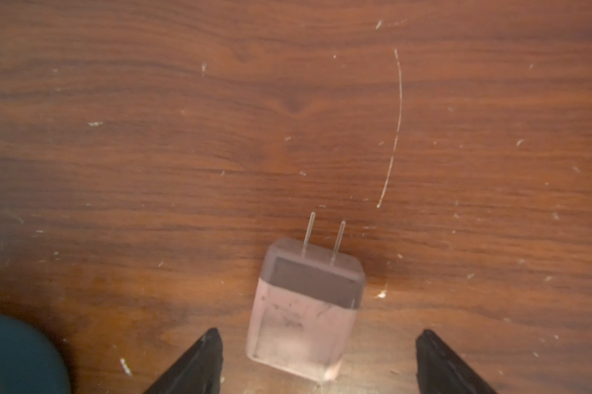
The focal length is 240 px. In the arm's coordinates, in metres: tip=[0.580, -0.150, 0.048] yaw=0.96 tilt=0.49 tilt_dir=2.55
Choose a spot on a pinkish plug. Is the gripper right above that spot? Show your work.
Pinkish plug: pixel (305, 306)
Going straight down, the gripper lands at: (316, 325)
Error right in the picture ≈ -0.004 m
Error up in the picture ≈ 0.008 m
Picture right, in the arm's axes = (cos(yaw), sin(yaw)) = (cos(0.96), sin(0.96)) = (0.574, 0.819)
Picture up, in the arm's axes = (-sin(yaw), cos(yaw)) = (-0.819, 0.574)
Move = error right · picture right + error up · picture up = -0.004 · (0.574, 0.819) + 0.008 · (-0.819, 0.574) = (-0.009, 0.001) m
Target = tip + move = (0.580, -0.150) + (-0.009, 0.001) = (0.571, -0.149) m
Length of the move = √((-0.009)² + 0.001²) = 0.009 m
Lined up (within 0.02 m)? 0.009 < 0.02, so yes
